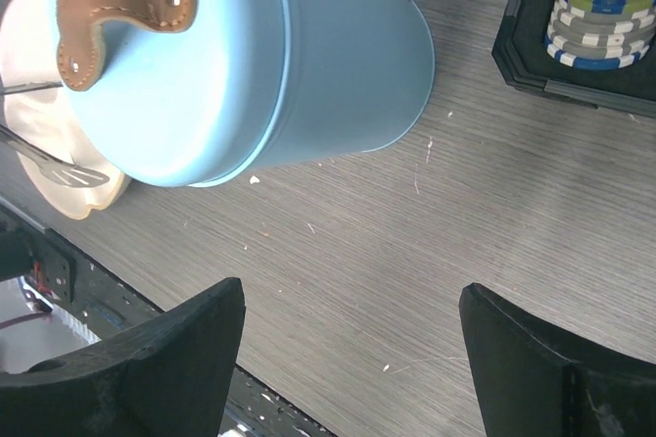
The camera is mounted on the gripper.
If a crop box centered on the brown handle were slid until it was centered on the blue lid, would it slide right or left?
right

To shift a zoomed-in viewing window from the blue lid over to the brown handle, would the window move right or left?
left

